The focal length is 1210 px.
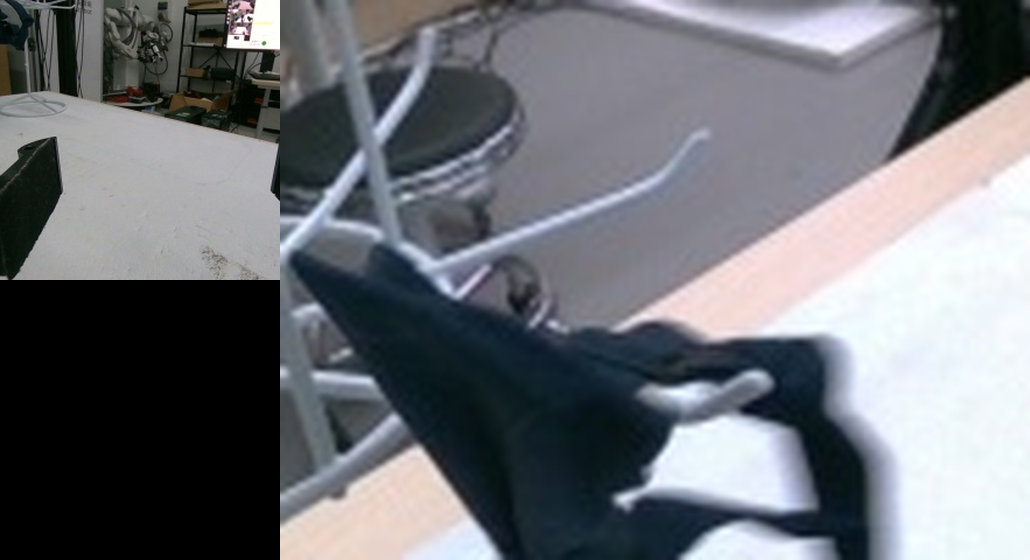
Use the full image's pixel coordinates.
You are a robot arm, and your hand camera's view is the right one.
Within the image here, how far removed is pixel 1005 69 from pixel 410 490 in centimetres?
127.8

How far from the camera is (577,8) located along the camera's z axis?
2852 millimetres

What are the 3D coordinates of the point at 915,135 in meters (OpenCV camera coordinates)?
(0.346, -0.197, 1.668)

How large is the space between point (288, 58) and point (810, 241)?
1.561 m

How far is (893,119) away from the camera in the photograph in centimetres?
215.7

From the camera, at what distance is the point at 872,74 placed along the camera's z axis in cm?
231.1

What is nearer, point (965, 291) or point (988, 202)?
point (965, 291)

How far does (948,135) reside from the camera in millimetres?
718

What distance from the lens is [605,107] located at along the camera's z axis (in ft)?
7.686

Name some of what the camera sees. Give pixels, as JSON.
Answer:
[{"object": "bow tie", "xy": [588, 462]}]

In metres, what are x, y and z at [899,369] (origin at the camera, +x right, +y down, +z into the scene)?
(0.098, 0.036, 0.515)

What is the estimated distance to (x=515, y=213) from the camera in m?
2.026

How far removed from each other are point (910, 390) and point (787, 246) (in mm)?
150

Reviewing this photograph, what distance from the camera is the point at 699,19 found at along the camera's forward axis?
2.561m

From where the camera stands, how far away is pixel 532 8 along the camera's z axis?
2.892 m

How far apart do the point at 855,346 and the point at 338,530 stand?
0.754ft
